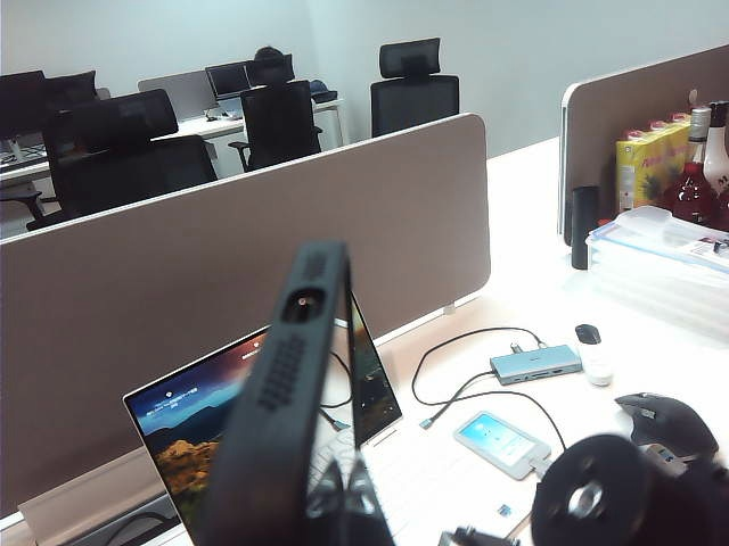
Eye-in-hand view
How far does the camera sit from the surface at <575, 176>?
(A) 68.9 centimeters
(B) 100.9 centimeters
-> B
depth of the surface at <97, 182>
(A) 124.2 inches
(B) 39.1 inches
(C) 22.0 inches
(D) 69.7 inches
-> D
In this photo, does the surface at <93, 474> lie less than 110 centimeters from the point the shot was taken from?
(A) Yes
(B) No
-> A
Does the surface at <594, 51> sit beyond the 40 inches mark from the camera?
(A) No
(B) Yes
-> B
